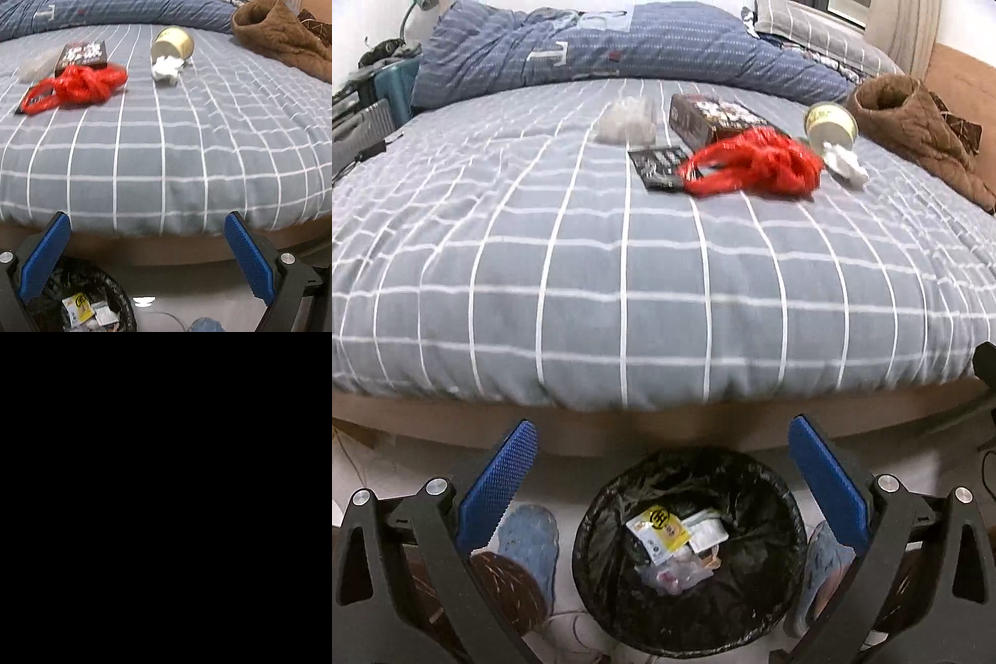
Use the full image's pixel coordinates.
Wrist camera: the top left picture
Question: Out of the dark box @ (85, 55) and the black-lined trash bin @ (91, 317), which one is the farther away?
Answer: the black-lined trash bin

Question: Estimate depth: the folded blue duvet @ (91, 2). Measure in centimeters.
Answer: about 67.9 cm

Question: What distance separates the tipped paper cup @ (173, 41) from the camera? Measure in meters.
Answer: about 0.345 m

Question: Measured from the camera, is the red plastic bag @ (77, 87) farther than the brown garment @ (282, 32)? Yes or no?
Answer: no

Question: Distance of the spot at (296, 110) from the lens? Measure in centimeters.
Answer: about 32.1 cm

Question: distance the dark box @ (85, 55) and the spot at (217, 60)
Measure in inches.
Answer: about 12.7 in

